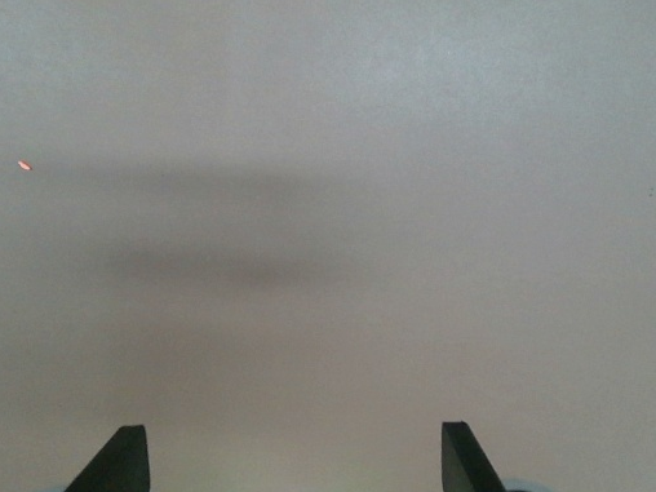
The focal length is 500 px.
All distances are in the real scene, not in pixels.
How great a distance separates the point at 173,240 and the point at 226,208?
7.6cm

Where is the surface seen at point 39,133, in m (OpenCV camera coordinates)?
(-0.326, -0.127, 0.561)

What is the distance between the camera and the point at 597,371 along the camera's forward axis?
60.6 centimetres

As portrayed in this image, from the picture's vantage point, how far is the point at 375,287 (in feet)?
1.938

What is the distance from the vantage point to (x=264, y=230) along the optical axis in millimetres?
579

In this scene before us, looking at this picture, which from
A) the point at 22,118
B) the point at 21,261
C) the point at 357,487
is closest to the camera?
the point at 22,118

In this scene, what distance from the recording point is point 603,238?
56.3cm

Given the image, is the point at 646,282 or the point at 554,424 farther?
the point at 554,424

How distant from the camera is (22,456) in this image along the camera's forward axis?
0.678 metres

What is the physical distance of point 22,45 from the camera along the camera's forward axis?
53.7cm

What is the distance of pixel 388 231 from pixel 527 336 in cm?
21.4

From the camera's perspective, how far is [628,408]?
617 millimetres

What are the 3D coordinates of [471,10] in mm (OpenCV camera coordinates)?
(147, -240, 508)

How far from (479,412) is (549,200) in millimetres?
277

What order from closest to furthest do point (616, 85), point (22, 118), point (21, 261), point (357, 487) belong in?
1. point (616, 85)
2. point (22, 118)
3. point (21, 261)
4. point (357, 487)

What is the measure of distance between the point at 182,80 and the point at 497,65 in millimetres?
335

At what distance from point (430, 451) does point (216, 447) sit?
28.2cm

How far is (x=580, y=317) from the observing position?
589 millimetres

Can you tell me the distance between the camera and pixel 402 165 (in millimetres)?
552

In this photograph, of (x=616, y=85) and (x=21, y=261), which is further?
(x=21, y=261)

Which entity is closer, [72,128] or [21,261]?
[72,128]

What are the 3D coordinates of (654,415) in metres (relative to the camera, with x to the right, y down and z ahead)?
(0.409, 0.212, 0.618)

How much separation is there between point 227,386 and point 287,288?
0.511 feet
